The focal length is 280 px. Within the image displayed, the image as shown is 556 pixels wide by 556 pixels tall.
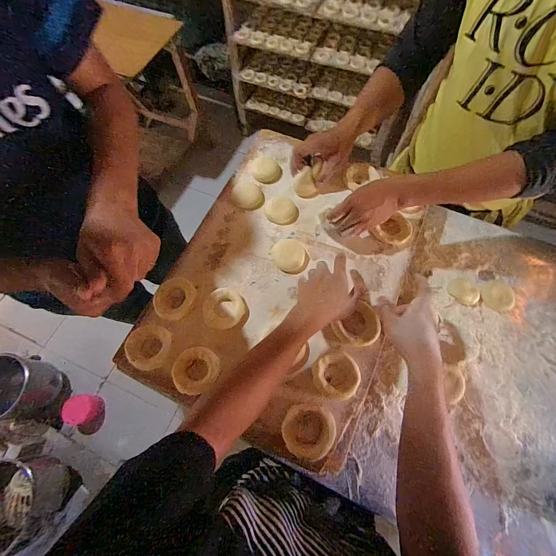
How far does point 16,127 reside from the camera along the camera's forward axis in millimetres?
410

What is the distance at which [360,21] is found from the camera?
1128 mm

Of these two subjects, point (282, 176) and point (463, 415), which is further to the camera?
point (282, 176)

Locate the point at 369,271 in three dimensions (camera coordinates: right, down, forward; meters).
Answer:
(0.179, -0.013, 0.552)

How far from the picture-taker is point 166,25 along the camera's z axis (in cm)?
139.8

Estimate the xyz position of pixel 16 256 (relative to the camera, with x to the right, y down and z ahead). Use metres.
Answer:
(-0.450, -0.037, 0.485)

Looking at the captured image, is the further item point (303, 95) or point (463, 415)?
point (303, 95)

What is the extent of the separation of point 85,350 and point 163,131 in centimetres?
131.8

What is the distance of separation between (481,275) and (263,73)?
1573 mm

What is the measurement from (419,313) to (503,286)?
314 mm

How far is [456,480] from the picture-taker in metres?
0.348

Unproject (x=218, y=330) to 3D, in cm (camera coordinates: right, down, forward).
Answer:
(-10.7, 9.4, 50.6)

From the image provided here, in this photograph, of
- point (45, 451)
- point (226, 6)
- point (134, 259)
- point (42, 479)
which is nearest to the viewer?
point (134, 259)

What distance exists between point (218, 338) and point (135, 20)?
164.4 centimetres

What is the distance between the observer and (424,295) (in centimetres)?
43.8

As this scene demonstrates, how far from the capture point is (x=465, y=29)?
0.487 metres

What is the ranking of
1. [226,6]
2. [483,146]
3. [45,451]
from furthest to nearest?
[226,6] > [45,451] > [483,146]

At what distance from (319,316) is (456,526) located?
292 millimetres

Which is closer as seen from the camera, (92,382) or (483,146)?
(483,146)

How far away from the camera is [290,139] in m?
0.667

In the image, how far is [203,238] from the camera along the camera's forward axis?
577 mm

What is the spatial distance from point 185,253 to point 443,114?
1.996ft

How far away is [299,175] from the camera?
0.597 metres
